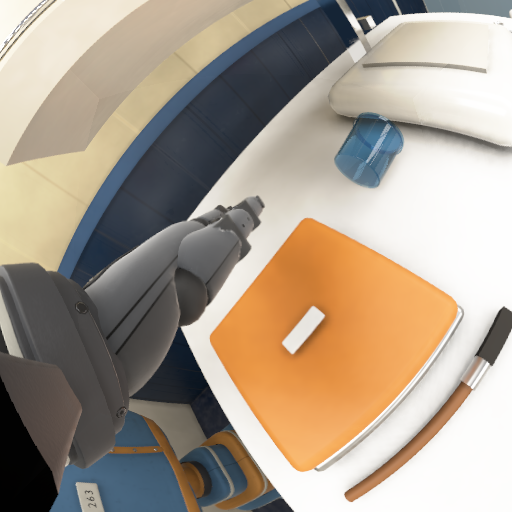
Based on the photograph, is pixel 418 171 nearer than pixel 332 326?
No

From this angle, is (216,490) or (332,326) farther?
(216,490)

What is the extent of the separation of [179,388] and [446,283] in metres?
1.549

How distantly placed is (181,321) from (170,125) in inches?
31.65

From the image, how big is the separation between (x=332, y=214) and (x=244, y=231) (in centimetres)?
27.4

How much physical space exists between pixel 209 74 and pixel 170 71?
0.468ft

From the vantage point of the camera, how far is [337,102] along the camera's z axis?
40.4 centimetres

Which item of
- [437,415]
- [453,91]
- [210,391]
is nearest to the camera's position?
[437,415]

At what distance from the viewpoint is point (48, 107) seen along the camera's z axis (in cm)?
8.8

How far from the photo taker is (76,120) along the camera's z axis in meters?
0.168

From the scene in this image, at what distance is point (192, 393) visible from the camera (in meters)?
1.386

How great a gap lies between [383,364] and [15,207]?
1012mm

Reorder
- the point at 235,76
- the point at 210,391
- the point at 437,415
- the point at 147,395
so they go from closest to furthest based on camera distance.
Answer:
1. the point at 437,415
2. the point at 235,76
3. the point at 147,395
4. the point at 210,391

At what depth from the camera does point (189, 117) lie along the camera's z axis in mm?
694

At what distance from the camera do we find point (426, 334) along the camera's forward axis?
5.75 inches

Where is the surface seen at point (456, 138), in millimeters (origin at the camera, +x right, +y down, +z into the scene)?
(348, -204, 257)

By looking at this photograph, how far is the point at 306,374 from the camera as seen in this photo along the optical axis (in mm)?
196

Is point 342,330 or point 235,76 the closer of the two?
point 342,330

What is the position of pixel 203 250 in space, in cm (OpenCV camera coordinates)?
(-2.2, -0.2, 9.7)

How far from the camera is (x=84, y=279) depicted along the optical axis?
2.386 ft

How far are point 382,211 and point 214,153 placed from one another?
68.6cm

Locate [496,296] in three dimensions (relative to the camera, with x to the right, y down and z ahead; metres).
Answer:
(0.274, 0.046, 0.159)

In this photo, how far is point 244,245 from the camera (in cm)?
12.3
